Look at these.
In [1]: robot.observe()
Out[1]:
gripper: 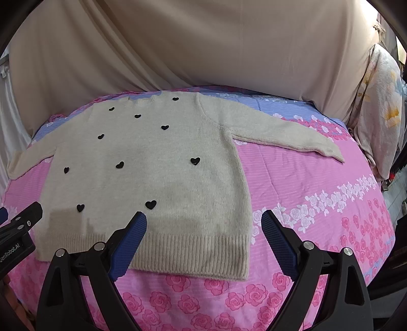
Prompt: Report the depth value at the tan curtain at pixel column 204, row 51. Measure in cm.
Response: 41.5 centimetres.

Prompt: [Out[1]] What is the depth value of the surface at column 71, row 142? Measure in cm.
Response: 25.6 centimetres.

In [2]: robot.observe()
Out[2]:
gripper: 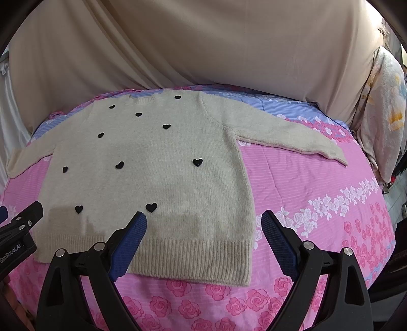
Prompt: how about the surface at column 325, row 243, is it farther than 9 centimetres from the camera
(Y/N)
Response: Y.

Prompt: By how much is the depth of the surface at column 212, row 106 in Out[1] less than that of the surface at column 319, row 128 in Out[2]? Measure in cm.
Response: 7.5 centimetres.

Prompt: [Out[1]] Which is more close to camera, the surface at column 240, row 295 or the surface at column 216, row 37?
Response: The surface at column 240, row 295.

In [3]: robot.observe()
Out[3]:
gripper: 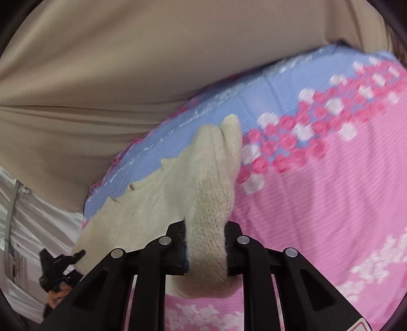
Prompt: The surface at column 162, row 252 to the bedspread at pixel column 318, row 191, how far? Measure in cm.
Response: 20.7 centimetres.

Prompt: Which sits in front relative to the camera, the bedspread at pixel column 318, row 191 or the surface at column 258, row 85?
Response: The bedspread at pixel column 318, row 191.

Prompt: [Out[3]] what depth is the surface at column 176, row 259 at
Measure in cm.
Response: 7.1 centimetres.

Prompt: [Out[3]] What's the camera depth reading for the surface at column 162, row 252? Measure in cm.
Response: 7.2 centimetres.

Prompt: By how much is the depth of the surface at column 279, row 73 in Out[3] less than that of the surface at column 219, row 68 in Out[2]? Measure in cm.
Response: 19.9 centimetres.

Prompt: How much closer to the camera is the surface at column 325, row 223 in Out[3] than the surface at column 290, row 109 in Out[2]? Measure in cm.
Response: 34.1 centimetres.

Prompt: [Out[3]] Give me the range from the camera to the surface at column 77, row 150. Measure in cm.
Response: 46.1 centimetres.

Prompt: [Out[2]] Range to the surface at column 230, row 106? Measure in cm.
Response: 35.8 centimetres.

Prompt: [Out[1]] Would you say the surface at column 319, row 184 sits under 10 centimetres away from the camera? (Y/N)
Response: N.

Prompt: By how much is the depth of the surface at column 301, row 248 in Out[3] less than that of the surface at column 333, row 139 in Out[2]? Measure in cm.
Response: 26.1 centimetres.

